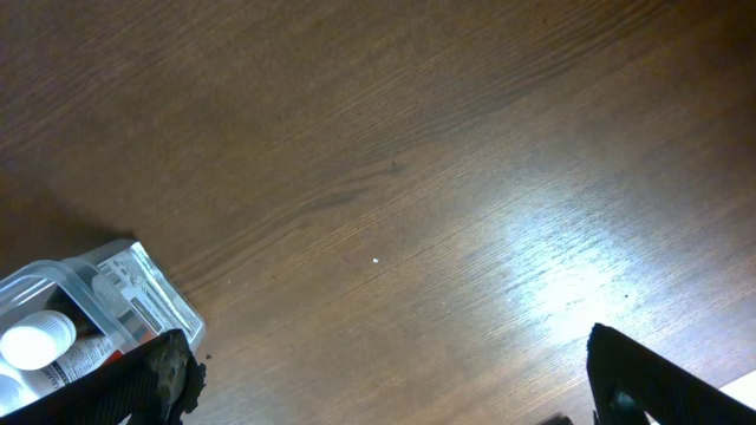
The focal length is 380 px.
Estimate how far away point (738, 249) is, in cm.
36.6
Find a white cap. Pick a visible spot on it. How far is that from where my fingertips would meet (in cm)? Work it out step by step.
Where the fingertips would meet: pixel (373, 351), depth: about 9.5 cm
White cap: pixel (40, 337), depth: about 22.1 cm
Ahead = object depth - fingertip depth = 22.1 - 9.5 = 12.6 cm
Right of the fingertips: about -19.5 cm
Down from the fingertips: about 3.9 cm
Distance = sqrt(ahead^2 + right^2 + down^2) = sqrt(12.6^2 + (-19.5)^2 + 3.9^2) = 23.5 cm
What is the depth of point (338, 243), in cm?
34.0
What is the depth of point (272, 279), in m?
0.34
